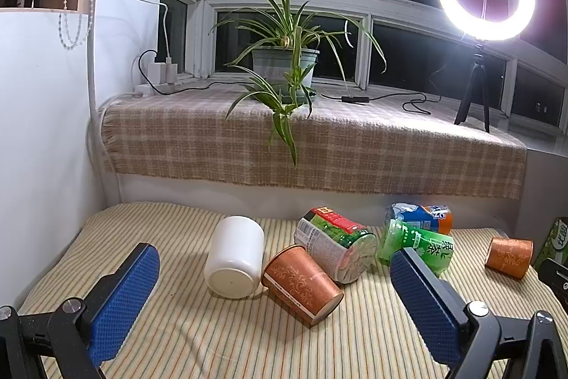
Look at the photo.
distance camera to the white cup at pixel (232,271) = 31.6 centimetres.
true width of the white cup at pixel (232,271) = 7.0 centimetres.
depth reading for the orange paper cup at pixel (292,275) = 30.8 centimetres.
